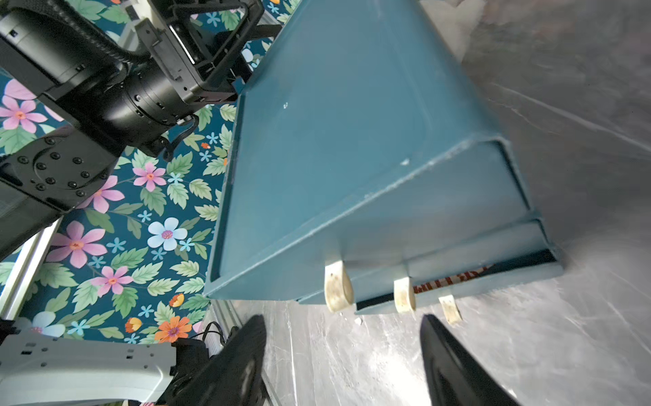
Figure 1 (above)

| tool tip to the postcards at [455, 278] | 12cm. |
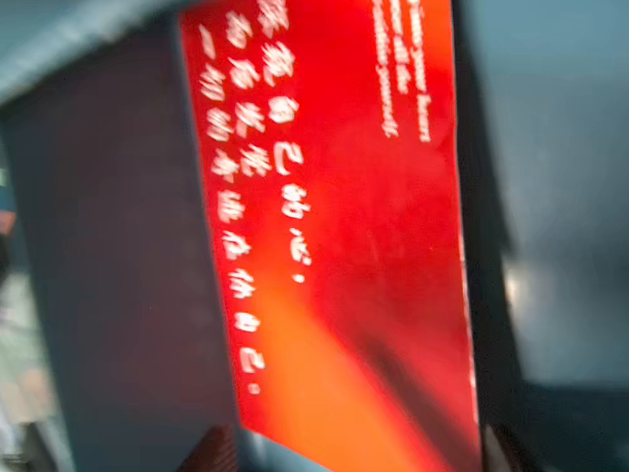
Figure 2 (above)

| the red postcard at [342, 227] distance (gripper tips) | 5cm. |
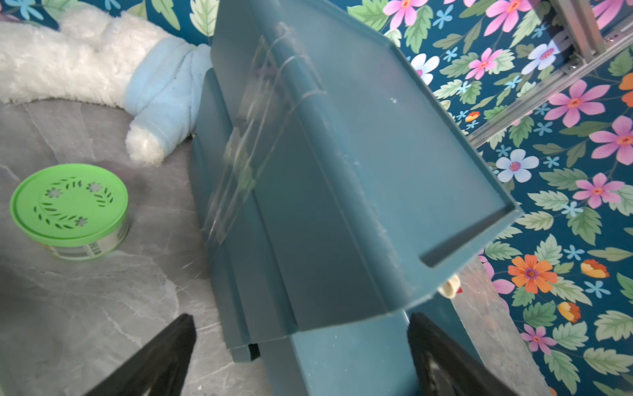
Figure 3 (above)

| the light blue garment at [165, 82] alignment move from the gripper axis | 16cm left; 9cm up. |
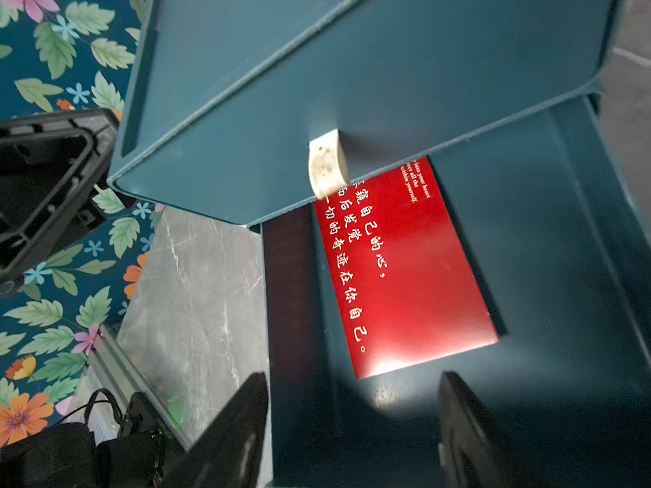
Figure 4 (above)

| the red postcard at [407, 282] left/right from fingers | 4cm right. |
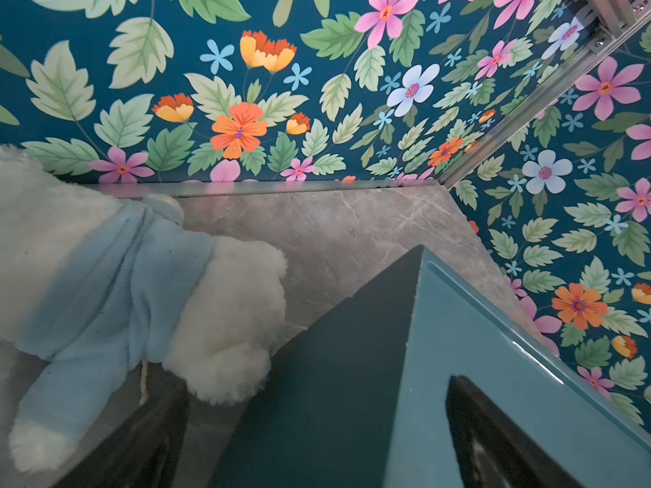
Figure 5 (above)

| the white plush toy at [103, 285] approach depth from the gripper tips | 10cm. |
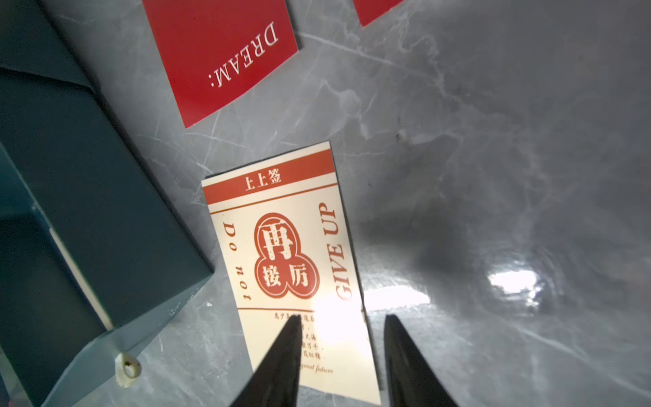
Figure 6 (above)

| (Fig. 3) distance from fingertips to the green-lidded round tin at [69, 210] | 21cm. |
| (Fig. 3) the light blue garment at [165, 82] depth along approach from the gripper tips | 21cm. |
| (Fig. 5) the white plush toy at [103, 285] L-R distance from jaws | 15cm left. |
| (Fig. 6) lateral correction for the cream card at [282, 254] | Left. |
